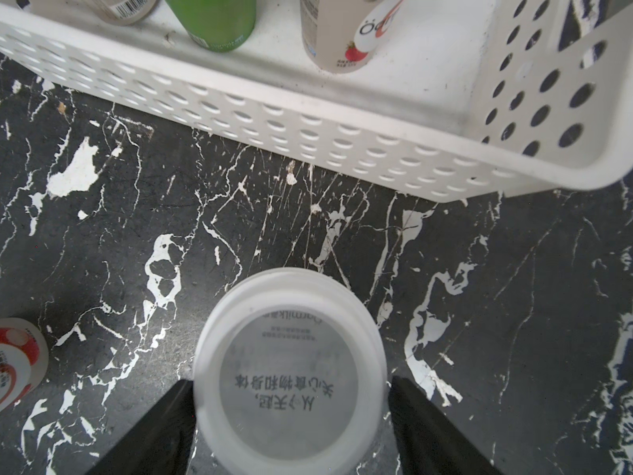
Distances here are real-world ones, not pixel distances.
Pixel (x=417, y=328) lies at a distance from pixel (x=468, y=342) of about 1.3 in.
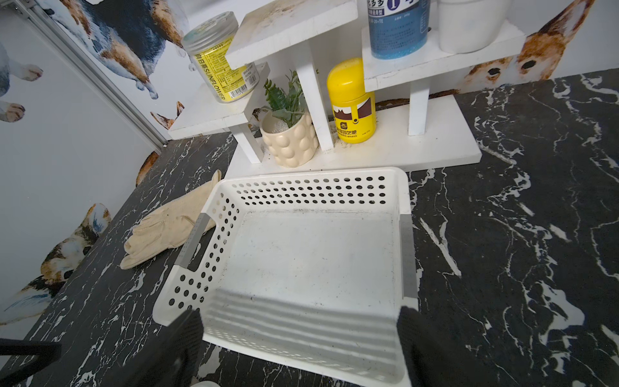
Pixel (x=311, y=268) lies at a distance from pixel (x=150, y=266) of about 13.4 in.
